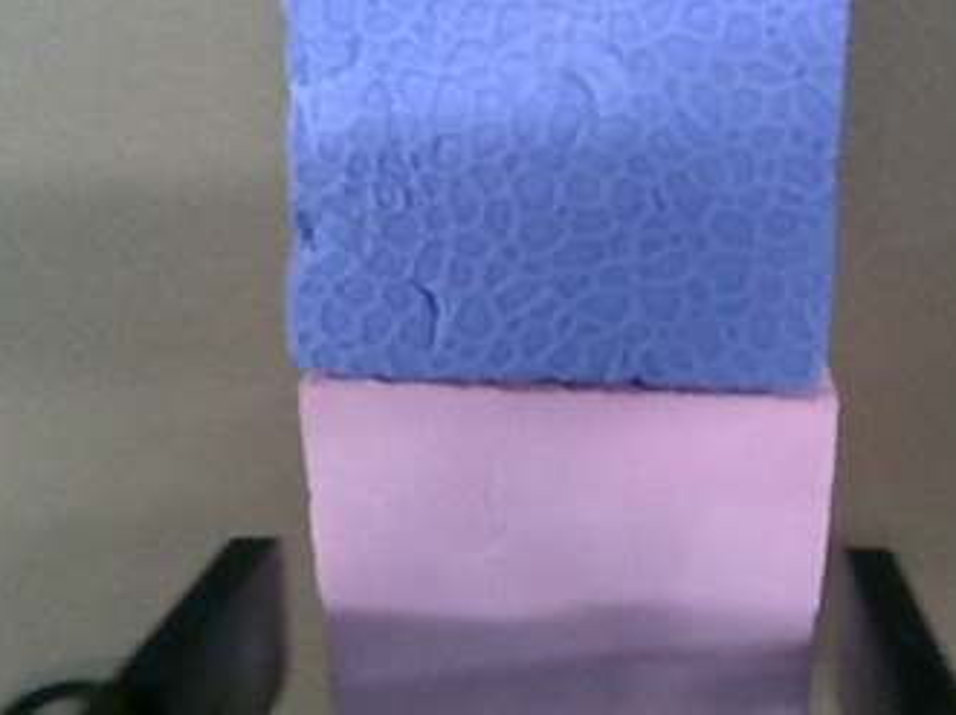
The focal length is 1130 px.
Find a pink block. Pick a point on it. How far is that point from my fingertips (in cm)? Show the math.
Where the fingertips would meet: pixel (561, 619), depth ≈ 16.4 cm
Pink block: pixel (566, 615), depth ≈ 12.8 cm
Ahead = object depth − fingertip depth = 12.8 − 16.4 = -3.6 cm
Right of the fingertips ≈ 0.3 cm
Down from the fingertips ≈ -1.4 cm
Total distance = √(ahead² + right² + down²) = √((-3.6)² + 0.3² + (-1.4)²) = 3.9 cm
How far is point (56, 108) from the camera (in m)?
0.177
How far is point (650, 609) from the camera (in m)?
0.128
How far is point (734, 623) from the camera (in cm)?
12.8
